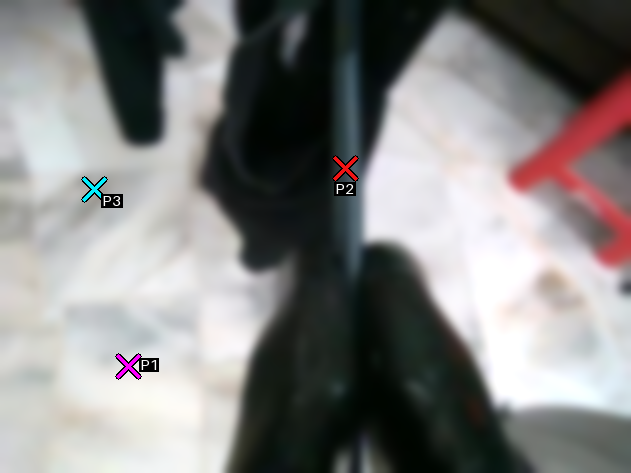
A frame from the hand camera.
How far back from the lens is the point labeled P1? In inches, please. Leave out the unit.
29.8
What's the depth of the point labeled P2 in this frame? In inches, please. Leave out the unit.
3.6
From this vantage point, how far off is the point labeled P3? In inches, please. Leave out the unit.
34.9
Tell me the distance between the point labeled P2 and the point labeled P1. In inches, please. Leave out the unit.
31.7
